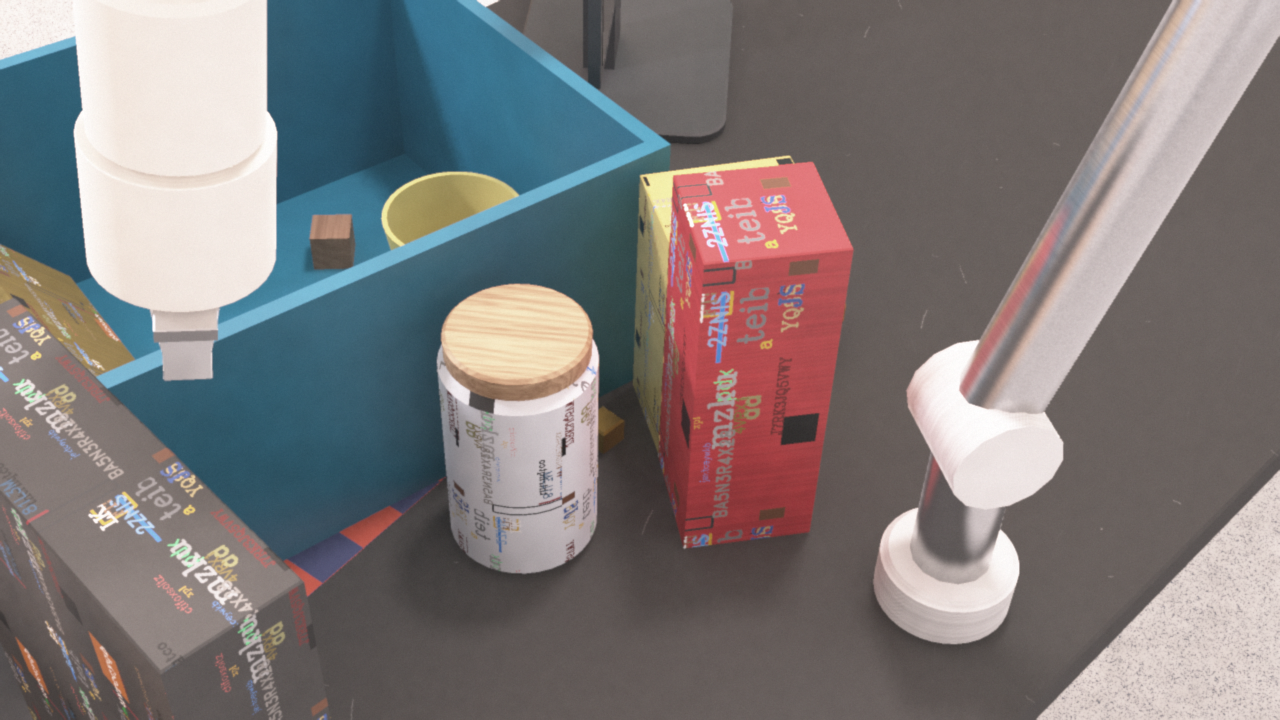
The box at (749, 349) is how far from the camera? roughly 30.1 inches
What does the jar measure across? roughly 3.1 inches
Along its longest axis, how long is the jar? roughly 6.3 inches
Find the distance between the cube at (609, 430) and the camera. roughly 35.6 inches
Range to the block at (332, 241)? roughly 39.9 inches
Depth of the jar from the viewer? roughly 30.0 inches
